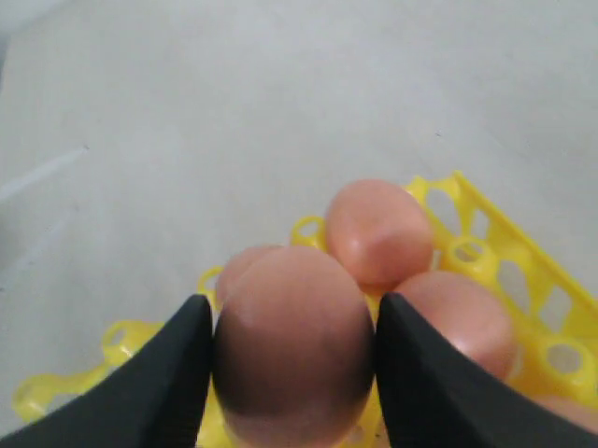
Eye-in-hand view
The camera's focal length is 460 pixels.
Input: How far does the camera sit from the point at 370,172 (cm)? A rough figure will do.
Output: Roughly 28 cm
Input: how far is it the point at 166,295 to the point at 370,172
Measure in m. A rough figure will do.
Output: Roughly 0.14 m
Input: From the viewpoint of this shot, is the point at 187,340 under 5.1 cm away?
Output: No
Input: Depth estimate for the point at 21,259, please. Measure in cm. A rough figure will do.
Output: Roughly 33 cm
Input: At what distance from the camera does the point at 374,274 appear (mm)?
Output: Roughly 176 mm
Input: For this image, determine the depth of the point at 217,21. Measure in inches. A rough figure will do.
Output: Roughly 19 in
